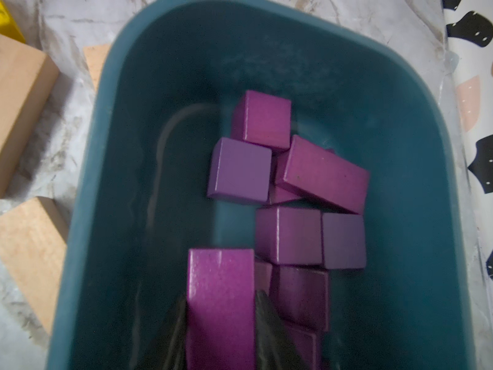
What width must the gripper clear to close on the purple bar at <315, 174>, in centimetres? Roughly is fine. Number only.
3

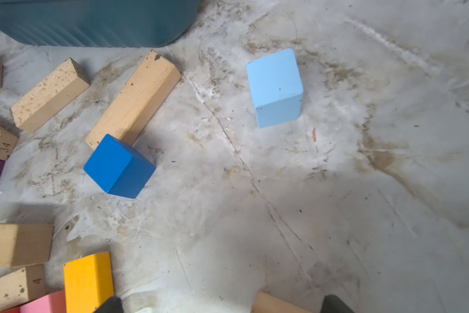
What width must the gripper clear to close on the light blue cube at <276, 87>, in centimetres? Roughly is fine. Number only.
3

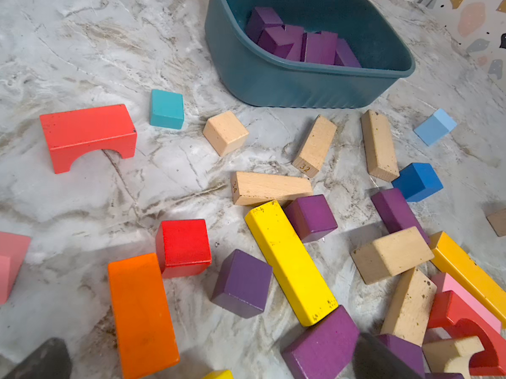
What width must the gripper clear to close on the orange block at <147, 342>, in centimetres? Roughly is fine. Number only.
3

